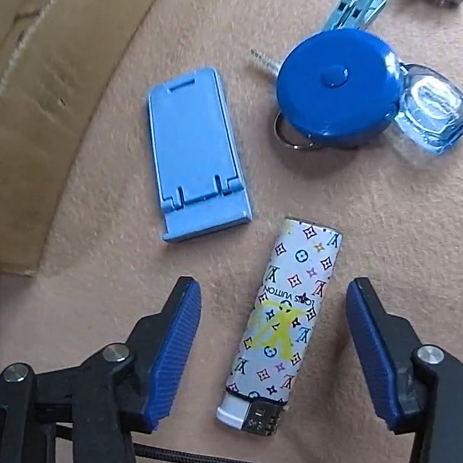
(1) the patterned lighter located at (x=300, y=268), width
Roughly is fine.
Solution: Around 2 centimetres.
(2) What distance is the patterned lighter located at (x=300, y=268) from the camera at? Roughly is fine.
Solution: Around 12 centimetres.
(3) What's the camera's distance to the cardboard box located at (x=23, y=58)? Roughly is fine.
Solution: Around 10 centimetres.
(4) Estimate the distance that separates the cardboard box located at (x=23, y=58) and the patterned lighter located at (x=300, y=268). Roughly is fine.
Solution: Around 13 centimetres.
